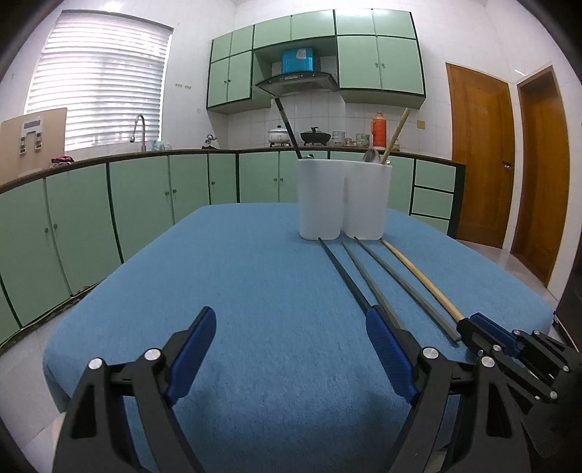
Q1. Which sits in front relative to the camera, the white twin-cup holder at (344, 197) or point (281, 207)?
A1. The nearer one is the white twin-cup holder at (344, 197).

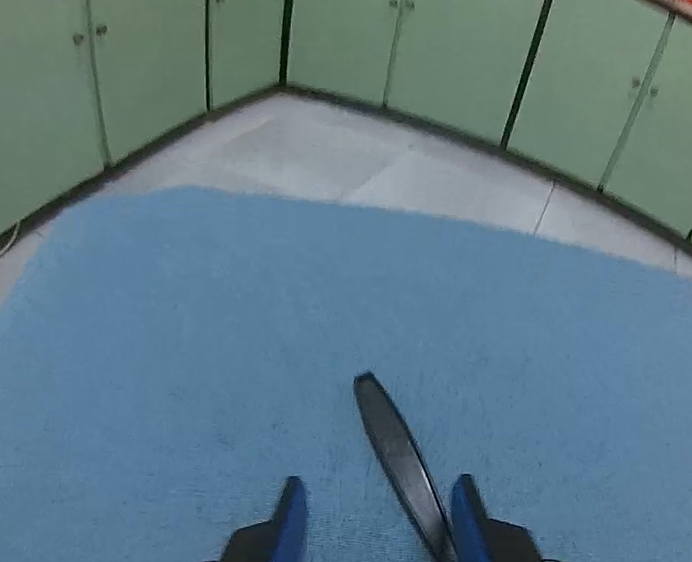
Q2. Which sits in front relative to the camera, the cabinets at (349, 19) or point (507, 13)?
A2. The nearer one is point (507, 13).

